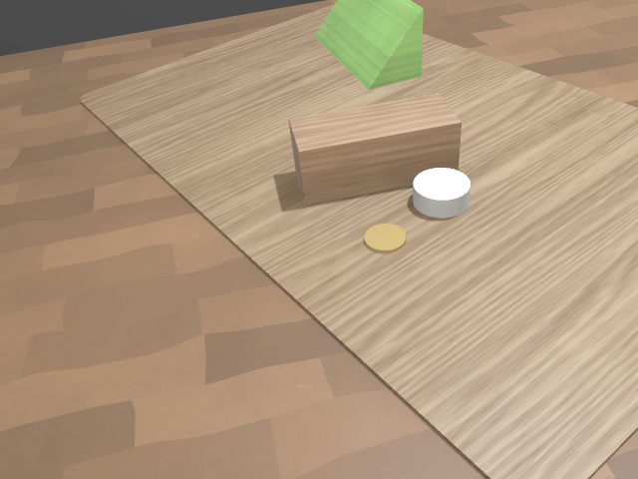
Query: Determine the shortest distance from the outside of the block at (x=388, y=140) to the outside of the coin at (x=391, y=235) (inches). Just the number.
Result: 1.2
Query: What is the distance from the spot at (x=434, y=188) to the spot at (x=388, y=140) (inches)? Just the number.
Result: 1.4
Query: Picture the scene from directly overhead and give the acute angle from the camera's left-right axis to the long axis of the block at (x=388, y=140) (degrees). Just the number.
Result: 11
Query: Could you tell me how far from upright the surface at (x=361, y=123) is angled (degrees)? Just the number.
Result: 90
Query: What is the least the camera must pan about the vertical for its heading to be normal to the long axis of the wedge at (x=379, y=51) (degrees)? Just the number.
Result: 70
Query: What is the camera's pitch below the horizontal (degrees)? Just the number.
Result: 40
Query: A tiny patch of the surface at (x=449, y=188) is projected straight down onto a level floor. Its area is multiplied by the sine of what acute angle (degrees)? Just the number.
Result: 90
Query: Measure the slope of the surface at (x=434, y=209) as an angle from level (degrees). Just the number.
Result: 90
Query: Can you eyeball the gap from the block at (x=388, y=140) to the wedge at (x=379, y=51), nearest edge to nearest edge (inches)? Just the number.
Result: 3.5
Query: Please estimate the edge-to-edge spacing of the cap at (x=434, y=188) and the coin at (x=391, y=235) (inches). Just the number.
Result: 0.7
